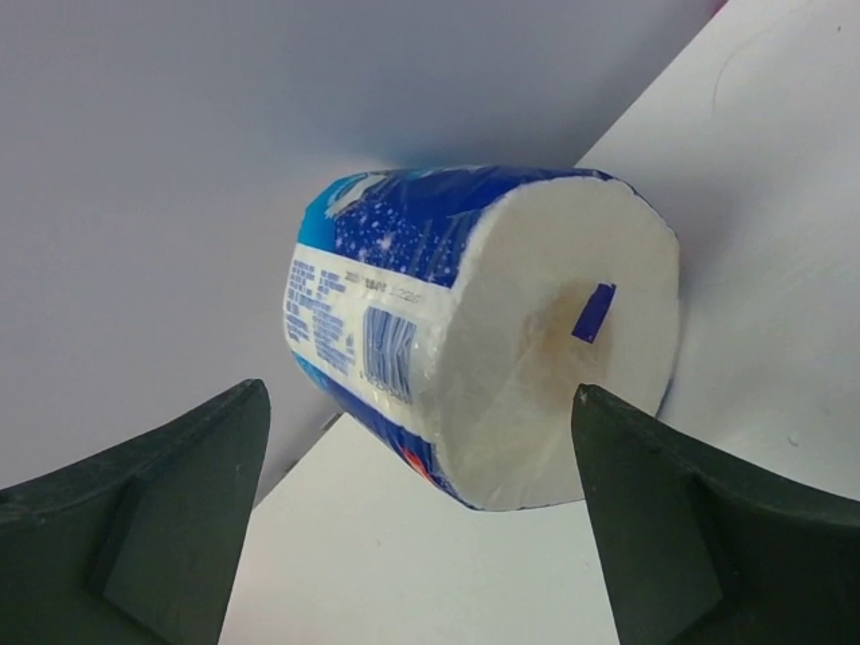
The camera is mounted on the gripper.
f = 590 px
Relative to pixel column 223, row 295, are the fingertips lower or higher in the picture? lower
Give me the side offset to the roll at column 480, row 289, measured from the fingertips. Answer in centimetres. 1.5 cm to the right
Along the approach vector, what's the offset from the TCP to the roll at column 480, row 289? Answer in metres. 0.015 m
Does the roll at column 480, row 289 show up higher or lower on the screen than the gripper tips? higher
